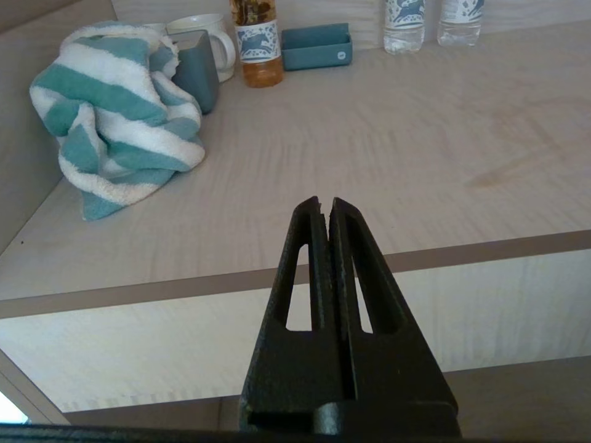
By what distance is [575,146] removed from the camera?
379 millimetres

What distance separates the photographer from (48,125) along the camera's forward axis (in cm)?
39.0

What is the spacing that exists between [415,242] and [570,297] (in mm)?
133

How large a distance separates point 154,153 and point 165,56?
4.62 inches

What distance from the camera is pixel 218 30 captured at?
57.8 centimetres

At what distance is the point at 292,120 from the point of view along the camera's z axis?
1.607 feet

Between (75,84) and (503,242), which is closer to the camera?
(503,242)

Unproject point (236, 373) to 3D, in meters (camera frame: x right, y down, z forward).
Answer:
(-0.053, 0.136, 0.352)

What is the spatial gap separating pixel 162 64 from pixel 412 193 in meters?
0.29

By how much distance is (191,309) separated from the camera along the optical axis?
11.73 inches

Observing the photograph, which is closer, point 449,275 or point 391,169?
point 449,275

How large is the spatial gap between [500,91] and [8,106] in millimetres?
543

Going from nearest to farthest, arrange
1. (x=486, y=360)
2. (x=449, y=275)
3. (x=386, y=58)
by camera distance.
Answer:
1. (x=449, y=275)
2. (x=486, y=360)
3. (x=386, y=58)

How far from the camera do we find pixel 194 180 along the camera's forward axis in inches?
15.89

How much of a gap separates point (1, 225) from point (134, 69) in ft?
0.61

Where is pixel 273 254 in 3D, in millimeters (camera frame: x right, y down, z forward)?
(-17, 25, 303)

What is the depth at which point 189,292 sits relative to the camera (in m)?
0.29

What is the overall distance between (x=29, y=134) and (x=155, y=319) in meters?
0.25

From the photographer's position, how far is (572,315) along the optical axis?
0.32 metres

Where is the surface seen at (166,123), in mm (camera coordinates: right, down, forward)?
(-129, -97, 396)

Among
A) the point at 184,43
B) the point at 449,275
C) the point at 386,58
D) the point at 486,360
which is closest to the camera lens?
the point at 449,275

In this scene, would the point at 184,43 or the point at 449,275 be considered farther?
the point at 184,43

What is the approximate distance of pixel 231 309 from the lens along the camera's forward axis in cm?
29.8
